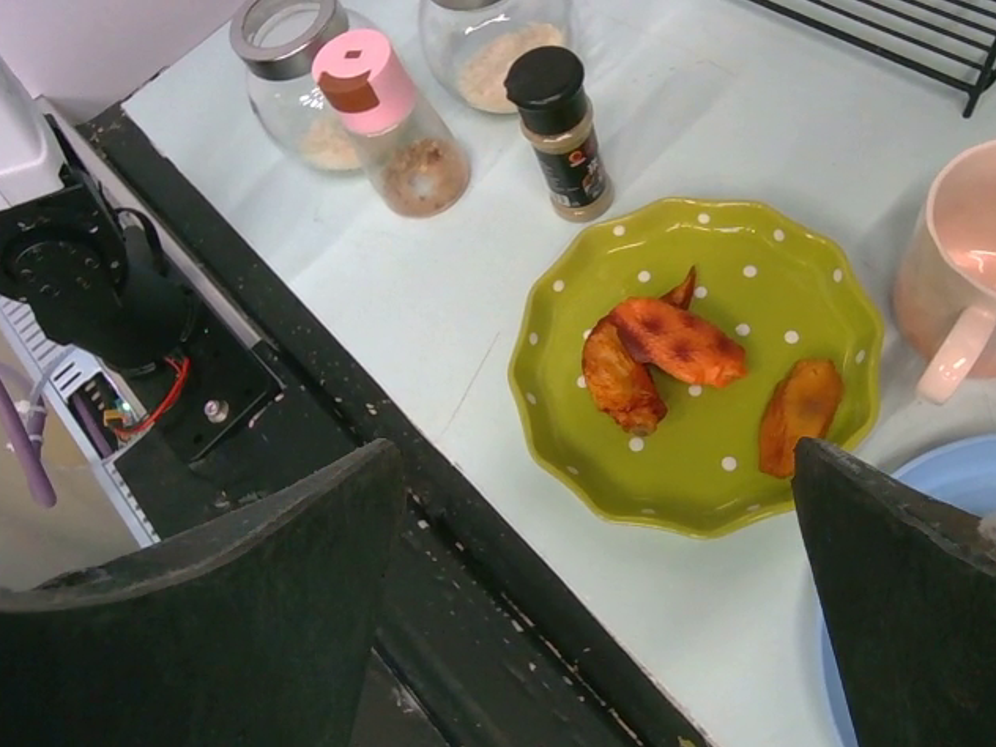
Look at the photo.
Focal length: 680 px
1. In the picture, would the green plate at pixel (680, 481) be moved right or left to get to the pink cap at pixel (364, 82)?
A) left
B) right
A) left
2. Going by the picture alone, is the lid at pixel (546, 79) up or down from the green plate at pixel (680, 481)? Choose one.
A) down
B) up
B) up
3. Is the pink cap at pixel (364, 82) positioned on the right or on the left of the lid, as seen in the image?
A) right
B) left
B) left
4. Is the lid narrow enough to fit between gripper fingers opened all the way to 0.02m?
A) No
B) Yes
A) No
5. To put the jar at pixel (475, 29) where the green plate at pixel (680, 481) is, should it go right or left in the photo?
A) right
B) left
A) right
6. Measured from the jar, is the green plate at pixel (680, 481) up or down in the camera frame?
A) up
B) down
B) down
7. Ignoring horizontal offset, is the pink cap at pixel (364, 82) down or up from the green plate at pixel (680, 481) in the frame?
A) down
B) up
B) up
